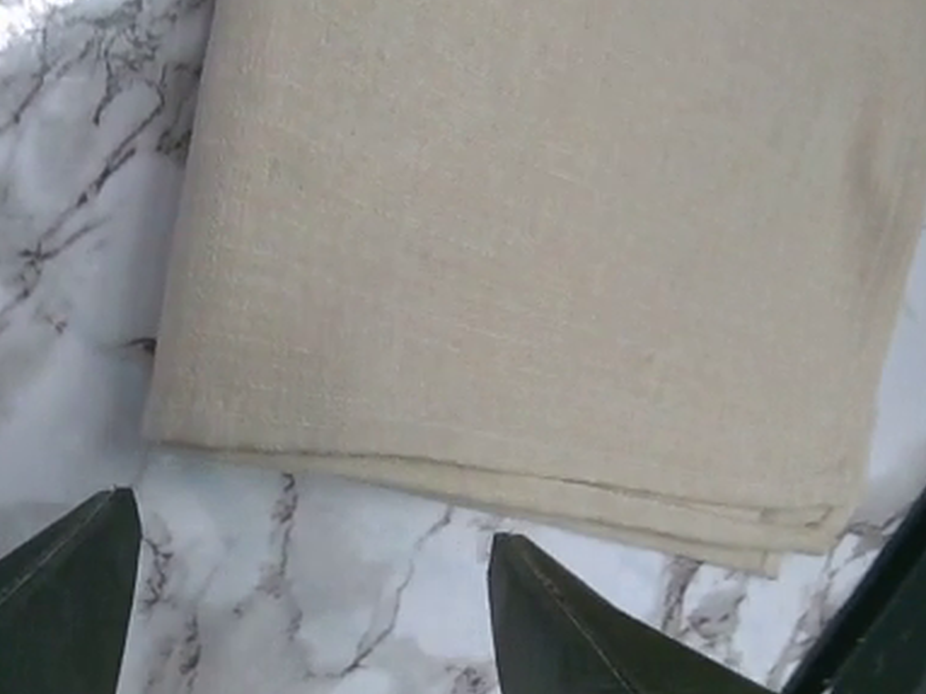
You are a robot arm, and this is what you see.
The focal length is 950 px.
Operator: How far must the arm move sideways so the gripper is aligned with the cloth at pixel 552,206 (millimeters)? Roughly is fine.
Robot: right 60 mm
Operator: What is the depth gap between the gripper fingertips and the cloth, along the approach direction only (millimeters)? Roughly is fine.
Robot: 124 mm
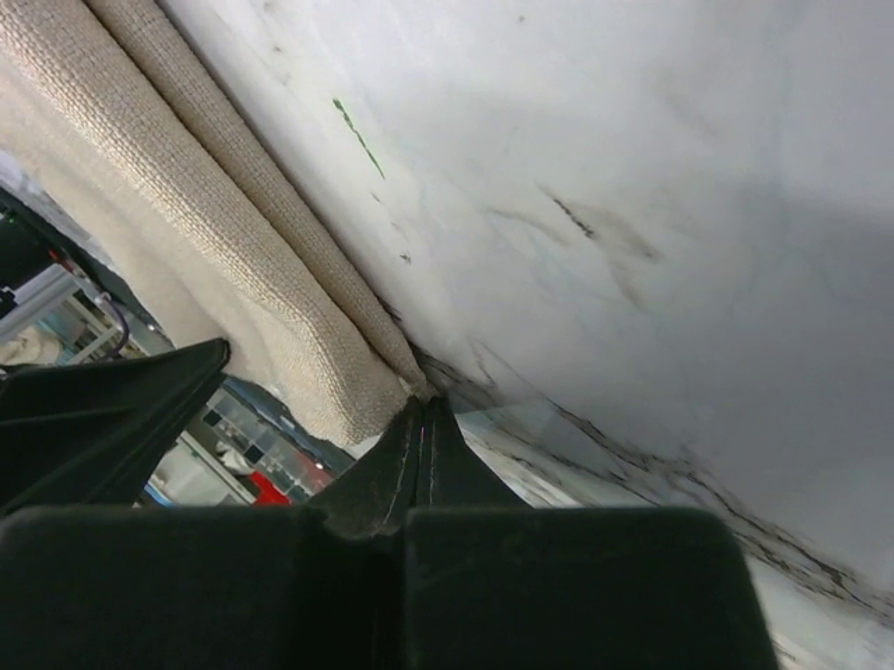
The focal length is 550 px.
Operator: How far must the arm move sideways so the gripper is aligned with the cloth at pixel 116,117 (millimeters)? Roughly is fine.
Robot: left 51 mm
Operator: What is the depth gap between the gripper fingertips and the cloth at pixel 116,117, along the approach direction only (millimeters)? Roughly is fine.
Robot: 8 mm
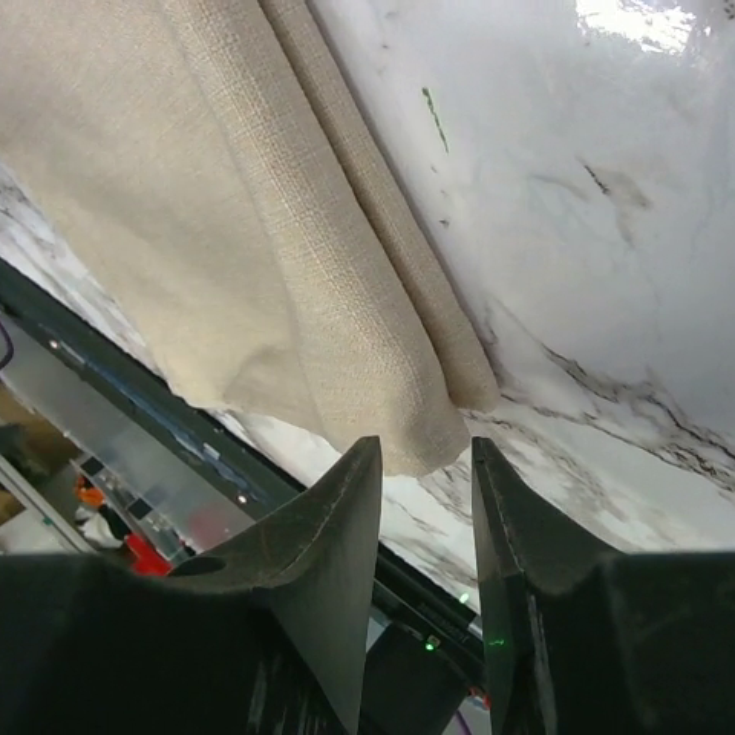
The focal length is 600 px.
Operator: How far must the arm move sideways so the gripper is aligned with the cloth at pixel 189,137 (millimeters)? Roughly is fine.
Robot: left 72 mm
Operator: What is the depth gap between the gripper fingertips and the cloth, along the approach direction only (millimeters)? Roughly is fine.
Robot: 90 mm
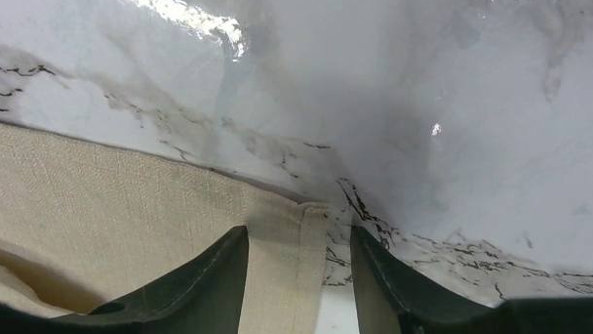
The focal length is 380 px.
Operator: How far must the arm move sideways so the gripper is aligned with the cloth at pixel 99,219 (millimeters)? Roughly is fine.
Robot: left 89 mm
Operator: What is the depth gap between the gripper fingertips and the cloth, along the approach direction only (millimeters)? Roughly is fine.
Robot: 17 mm
